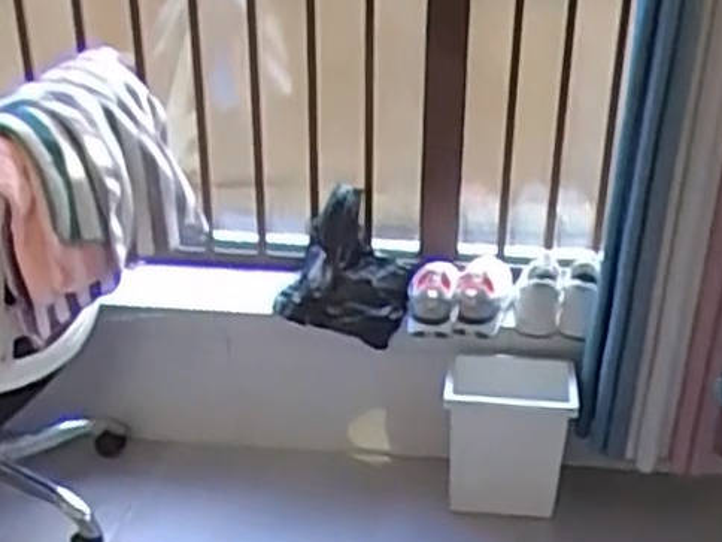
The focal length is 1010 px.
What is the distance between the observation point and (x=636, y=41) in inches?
68.81

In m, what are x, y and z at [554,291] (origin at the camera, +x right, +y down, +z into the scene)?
(0.414, 0.045, 2.143)

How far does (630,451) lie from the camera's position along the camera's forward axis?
213.1cm

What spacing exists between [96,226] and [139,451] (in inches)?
33.78

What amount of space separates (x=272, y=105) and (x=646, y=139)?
3.961 ft

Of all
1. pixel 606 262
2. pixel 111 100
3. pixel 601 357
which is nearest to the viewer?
pixel 111 100

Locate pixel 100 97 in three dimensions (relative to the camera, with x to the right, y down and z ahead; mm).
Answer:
(-428, -286, 1718)

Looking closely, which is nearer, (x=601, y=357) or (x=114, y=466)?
(x=601, y=357)

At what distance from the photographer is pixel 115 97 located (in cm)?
174.5

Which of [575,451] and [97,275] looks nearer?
[97,275]

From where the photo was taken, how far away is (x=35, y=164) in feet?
5.314

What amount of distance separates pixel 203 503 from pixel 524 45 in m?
1.438

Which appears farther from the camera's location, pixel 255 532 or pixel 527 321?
pixel 255 532

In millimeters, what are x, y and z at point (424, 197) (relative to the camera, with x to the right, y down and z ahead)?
(185, -212, 2934)

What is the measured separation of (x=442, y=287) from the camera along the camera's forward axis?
2151mm

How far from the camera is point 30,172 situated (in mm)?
1617

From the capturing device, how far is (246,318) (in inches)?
89.55

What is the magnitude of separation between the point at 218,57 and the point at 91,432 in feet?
3.168

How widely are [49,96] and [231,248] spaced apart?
88.0 centimetres

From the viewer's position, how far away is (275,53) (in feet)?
8.922

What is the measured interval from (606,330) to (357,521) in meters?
0.748

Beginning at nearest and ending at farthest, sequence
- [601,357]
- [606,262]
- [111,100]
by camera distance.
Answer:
[111,100] < [601,357] < [606,262]

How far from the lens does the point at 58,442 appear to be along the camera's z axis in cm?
235.3
